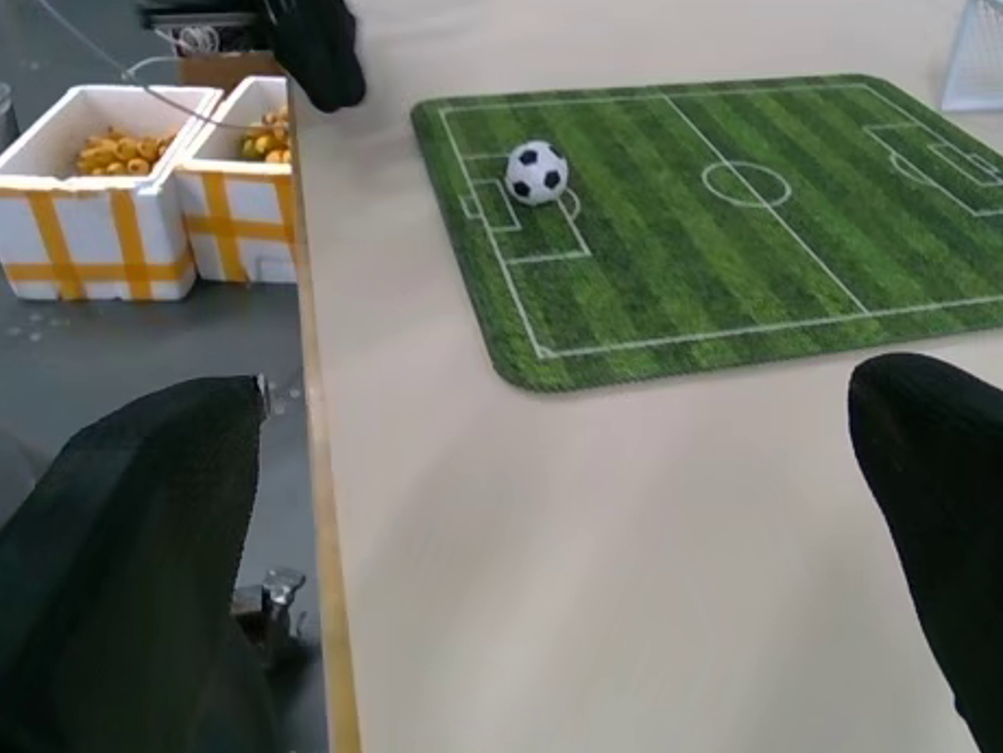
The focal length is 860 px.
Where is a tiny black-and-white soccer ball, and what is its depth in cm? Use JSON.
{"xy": [537, 169], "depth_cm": 29.9}
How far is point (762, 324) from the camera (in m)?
0.251
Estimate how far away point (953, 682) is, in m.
0.083
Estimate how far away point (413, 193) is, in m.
0.313
